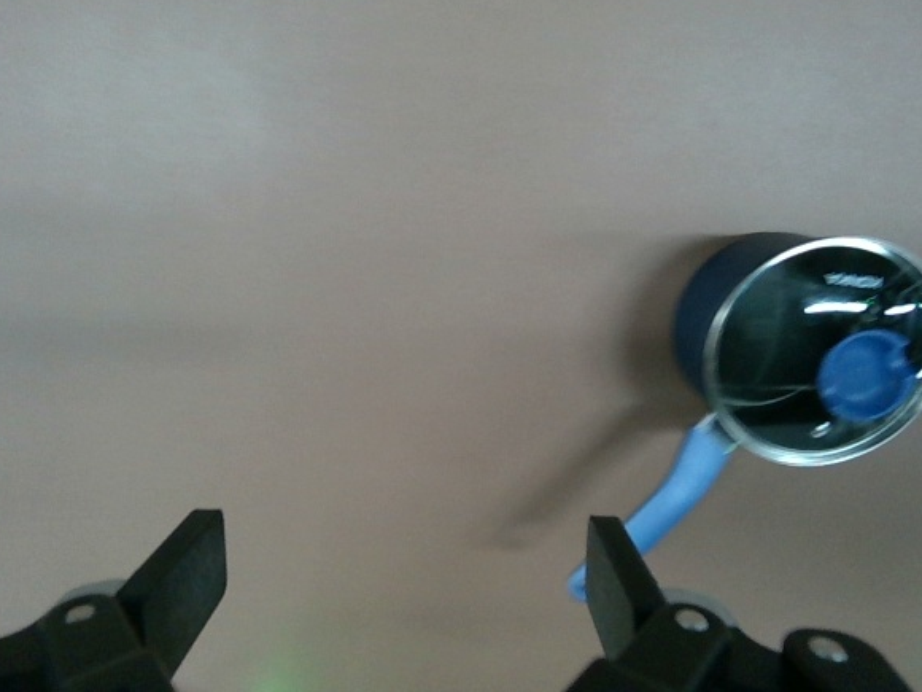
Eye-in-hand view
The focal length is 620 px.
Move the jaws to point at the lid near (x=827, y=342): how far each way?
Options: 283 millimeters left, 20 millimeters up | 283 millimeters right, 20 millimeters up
283 millimeters right, 20 millimeters up
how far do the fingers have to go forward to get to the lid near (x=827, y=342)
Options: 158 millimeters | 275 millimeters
275 millimeters
